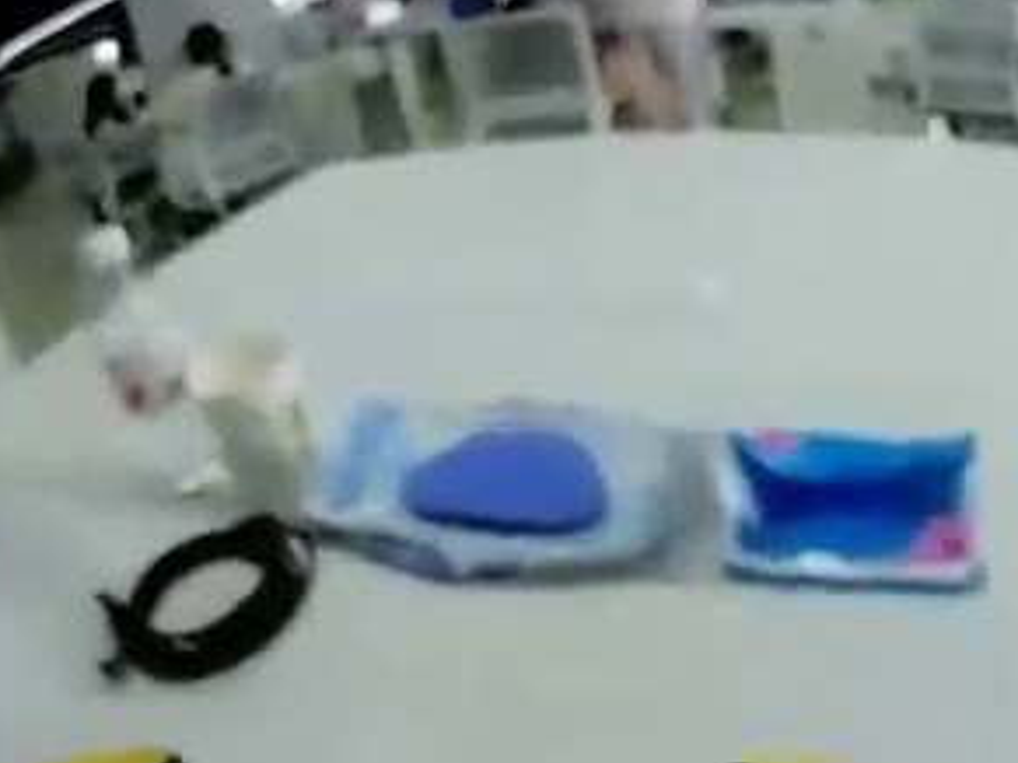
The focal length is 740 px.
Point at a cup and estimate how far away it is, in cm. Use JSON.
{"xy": [239, 376], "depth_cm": 44.1}
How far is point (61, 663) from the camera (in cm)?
36.2
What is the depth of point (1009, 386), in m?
0.374
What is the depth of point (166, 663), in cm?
33.4
